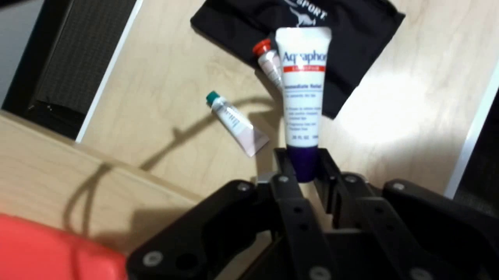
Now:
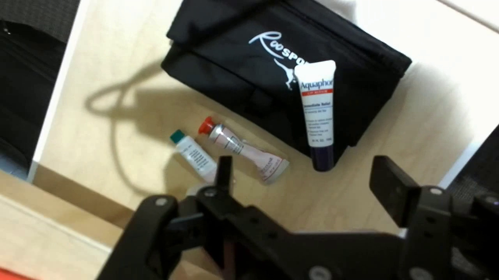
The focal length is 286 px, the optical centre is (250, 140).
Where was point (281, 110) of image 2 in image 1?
hidden
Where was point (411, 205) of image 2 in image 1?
on the gripper
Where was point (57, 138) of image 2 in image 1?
[102, 118]
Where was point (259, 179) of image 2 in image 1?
hidden
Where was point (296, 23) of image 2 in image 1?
out of view
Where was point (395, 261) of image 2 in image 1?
on the gripper
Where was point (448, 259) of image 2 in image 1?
on the gripper
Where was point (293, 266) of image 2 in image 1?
on the gripper
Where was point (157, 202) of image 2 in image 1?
on the gripper
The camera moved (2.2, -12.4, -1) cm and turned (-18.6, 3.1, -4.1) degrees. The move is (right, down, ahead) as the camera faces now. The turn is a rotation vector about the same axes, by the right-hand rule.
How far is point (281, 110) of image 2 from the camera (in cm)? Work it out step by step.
Same point in image 1: hidden, so can't triangulate
Depth by eye ≈ 23.2 cm
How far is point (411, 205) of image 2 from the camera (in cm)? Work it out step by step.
Same point in image 1: it moves with the camera, so can't triangulate
Depth by eye ≈ 12.7 cm
